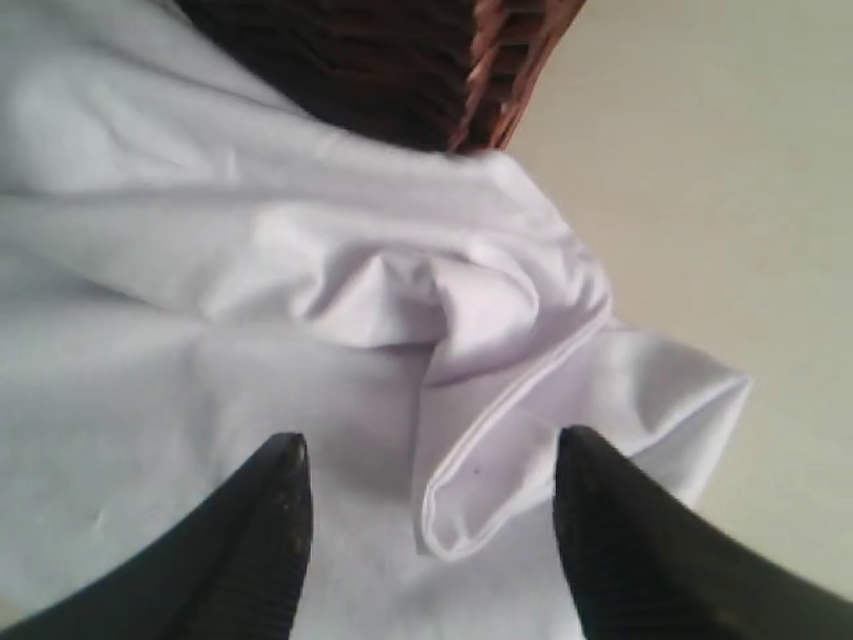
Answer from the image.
hand-cam up/down offset from the gripper axis to the dark wicker basket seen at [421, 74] (millimetres; positive means down): -67
the dark wicker basket forward separation from fingertips along the gripper's pointing direction (millimetres): 83
